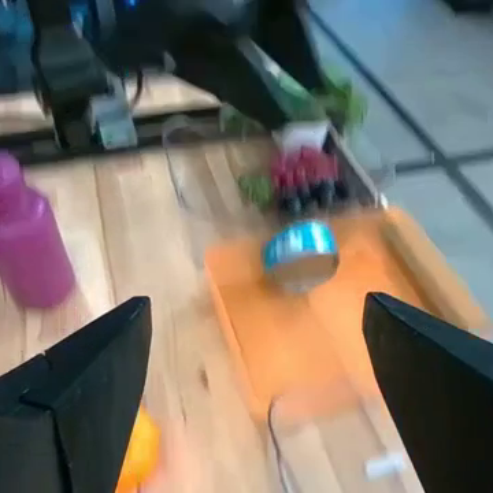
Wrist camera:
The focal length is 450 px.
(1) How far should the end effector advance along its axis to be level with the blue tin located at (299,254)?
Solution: 33.6 cm.
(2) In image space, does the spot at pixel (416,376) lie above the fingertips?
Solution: No.
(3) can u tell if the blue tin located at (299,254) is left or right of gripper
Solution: Right.
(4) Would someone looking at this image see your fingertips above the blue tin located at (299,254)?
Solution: No.
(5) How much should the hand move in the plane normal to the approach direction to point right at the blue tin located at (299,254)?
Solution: Right 6.7 cm; down 11.9 cm.
